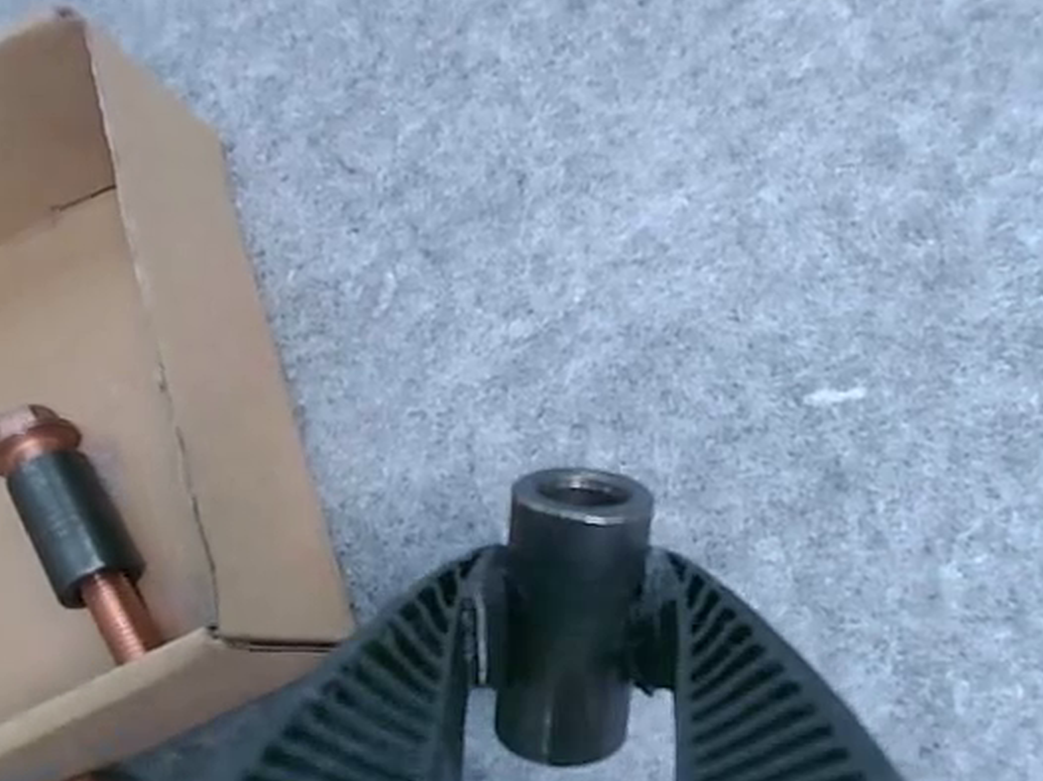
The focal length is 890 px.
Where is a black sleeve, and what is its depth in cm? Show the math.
Pixel: (576, 621)
Endpoints: (539, 761), (579, 469)
Size in pixels = √((579 − 539)² + (761 − 469)²) = 295 px
Physical size ≈ 4.1 cm
Distance from the camera = focal length × physical size ÷ size in pixels = 890 × 4.1 ÷ 295 = 12.4 cm
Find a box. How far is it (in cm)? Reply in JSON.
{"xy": [185, 365], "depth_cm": 17.6}
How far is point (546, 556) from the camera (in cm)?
11.7
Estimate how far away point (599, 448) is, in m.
0.199
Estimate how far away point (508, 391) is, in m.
0.208
